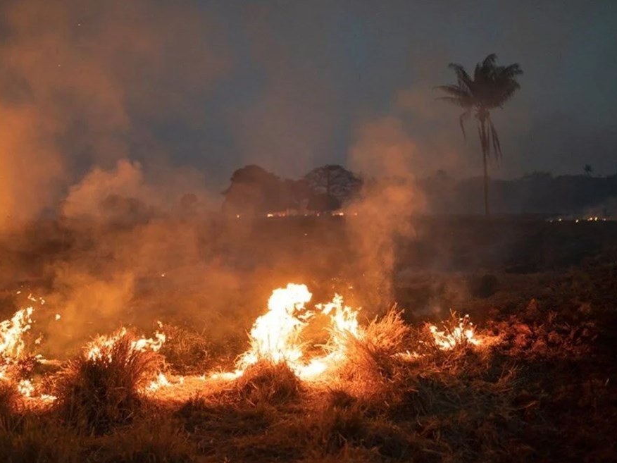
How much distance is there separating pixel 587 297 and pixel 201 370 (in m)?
5.51

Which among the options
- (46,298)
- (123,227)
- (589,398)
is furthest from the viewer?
(123,227)

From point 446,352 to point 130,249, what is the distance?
11.9 m

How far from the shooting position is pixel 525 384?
5.63 metres

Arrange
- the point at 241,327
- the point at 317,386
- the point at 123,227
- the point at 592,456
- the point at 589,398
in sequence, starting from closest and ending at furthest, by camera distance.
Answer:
the point at 592,456 → the point at 589,398 → the point at 317,386 → the point at 241,327 → the point at 123,227

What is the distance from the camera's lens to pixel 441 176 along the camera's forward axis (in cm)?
5498

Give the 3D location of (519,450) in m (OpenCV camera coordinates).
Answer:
(1.69, 1.76, 4.29)

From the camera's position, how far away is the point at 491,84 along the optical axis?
28.4 m

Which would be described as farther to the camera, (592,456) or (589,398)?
(589,398)

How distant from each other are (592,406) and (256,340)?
12.2 ft

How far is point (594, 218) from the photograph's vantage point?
2946cm

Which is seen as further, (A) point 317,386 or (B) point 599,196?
(B) point 599,196

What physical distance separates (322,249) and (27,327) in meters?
13.6

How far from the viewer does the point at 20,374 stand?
6272 millimetres

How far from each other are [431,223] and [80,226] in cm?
1839

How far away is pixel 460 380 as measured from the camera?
578cm

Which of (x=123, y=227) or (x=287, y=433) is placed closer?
(x=287, y=433)

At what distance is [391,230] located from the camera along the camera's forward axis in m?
20.5

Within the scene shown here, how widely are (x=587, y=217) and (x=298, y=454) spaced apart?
113ft

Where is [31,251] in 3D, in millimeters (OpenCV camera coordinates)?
(-8033, 572, 15110)

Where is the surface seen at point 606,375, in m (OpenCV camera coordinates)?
(2.92, 1.41, 5.27)

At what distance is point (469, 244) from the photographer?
2443 centimetres

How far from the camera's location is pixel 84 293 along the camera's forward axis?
11.5 m
